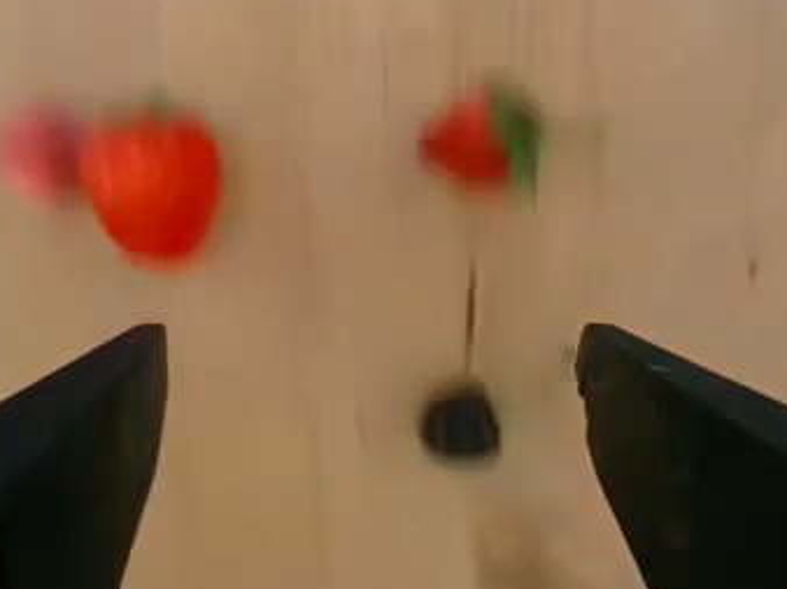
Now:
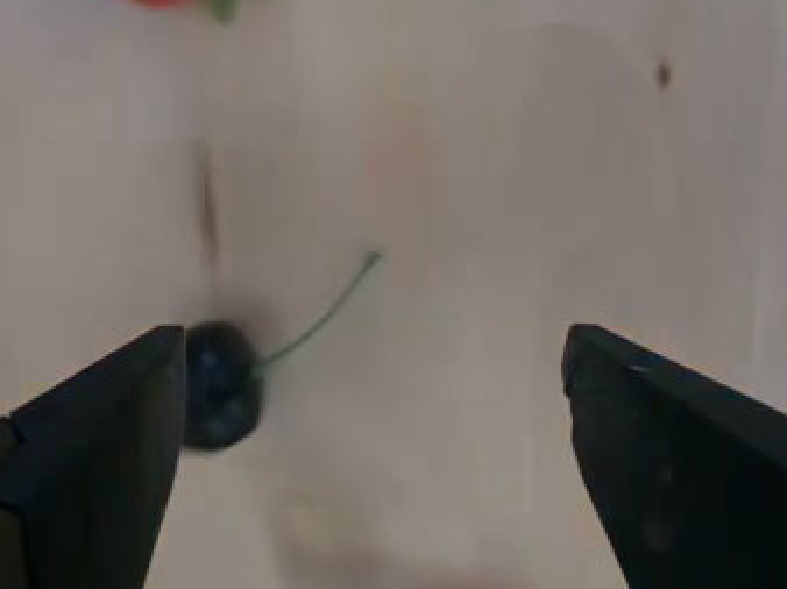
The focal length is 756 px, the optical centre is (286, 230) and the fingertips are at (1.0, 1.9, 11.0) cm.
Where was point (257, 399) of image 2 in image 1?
[496, 437]
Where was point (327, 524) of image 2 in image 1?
[516, 551]
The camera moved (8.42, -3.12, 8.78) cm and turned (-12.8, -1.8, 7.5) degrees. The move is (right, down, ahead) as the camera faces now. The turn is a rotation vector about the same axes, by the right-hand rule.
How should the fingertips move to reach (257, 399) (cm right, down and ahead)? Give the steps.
In image 1: (496, 437)
Lens distortion: small
Corrected for the turn = (496, 437) rotated by (12.8, 1.8, -7.5) degrees = (529, 235)
Disparity in x = 529 - 257 = 272 px
Pixels from centre = 529 - 286 = 243 px
Depth = (focal length × move right - pixels from centre × move ahead) / disparity = (756 × 8.42 - 243 × 8.78) / 272 = (6365.52 - 2133.54) / 272 = 4231.98 / 272 = 15.6 cm
Right of the camera = (x - centre x) × depth / focal length = (257 - 286) × 15.6 / 756 = -0.6 cm
Down from the camera = (y - centre y) × depth / focal length = (399 - 230) × 15.6 / 756 = 3.5 cm
From the fingertips = (right, down, depth) - fingertips = (-0.6, 3.5, 15.6) - (1.0, 1.9, 11.0) = (-1.6, 1.6, 4.6) cm
Would the fingertips close on that exact spot? no
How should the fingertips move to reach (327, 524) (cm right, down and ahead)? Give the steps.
In image 1: (516, 551)
Lens distortion: small
Corrected for the turn = (516, 551) rotated by (12.8, 1.8, -7.5) degrees = (555, 337)
Disparity in x = 555 - 327 = 228 px
Pixels from centre = 555 - 286 = 269 px
Depth = (focal length × move right - pixels from centre × move ahead) / disparity = (756 × 8.42 - 269 × 8.78) / 228 = (6365.52 - 2361.82) / 228 = 4003.7 / 228 = 17.6 cm
Right of the camera = (x - centre x) × depth / focal length = (327 - 286) × 17.6 / 756 = 1.0 cm
Down from the camera = (y - centre y) × depth / focal length = (524 - 230) × 17.6 / 756 = 6.8 cm
From the fingertips = (right, down, depth) - fingertips = (1.0, 6.8, 17.6) - (1.0, 1.9, 11.0) = (0.0, 4.9, 6.6) cm
Would the fingertips close on that exact spot? no
